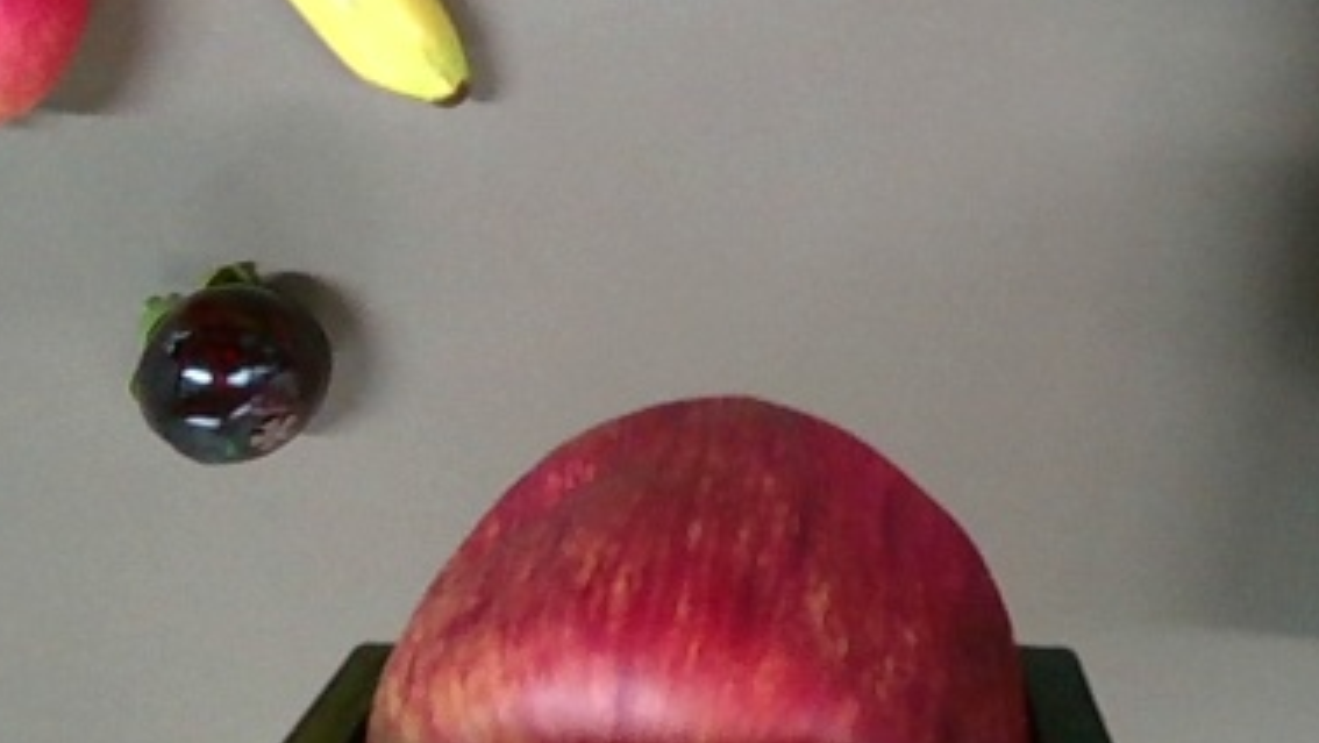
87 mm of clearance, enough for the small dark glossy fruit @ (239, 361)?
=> Yes
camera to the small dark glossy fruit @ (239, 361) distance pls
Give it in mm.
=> Roughly 436 mm.
